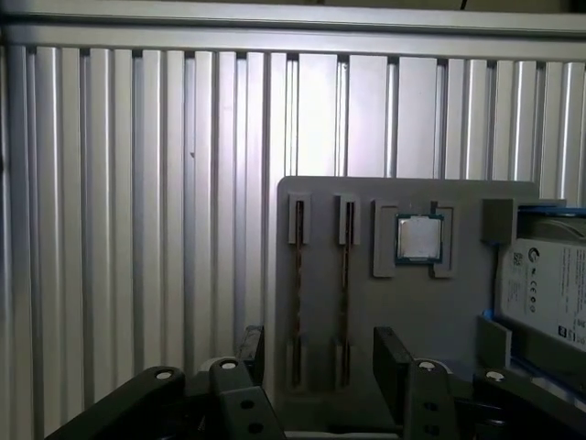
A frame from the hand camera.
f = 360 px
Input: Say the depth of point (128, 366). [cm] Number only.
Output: 28.5
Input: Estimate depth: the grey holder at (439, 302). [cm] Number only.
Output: 28.3
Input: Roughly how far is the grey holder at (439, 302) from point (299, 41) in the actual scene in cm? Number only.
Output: 23.1
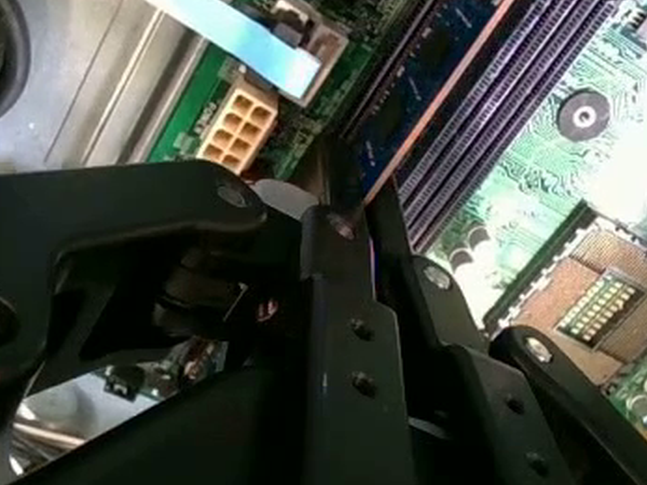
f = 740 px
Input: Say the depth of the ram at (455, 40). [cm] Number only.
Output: 13.6
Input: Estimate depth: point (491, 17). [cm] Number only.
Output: 12.9
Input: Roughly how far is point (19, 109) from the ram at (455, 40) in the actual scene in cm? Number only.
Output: 10.7
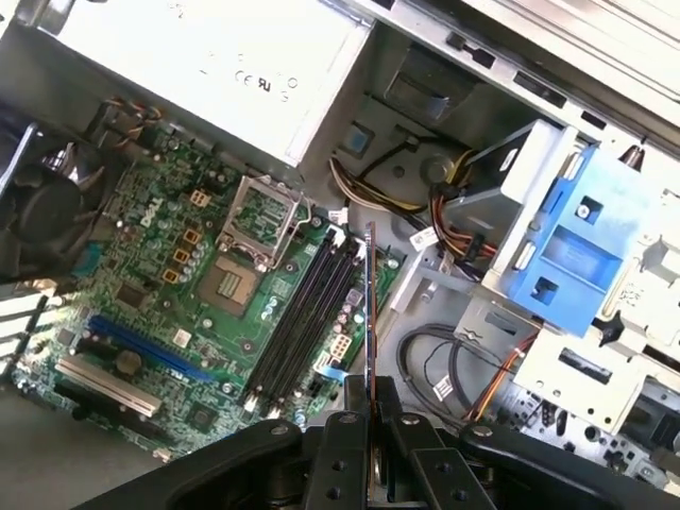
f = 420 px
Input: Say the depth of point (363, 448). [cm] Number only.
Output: 9.9
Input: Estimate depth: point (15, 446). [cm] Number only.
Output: 29.7
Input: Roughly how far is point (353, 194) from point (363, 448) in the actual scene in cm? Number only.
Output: 26.2
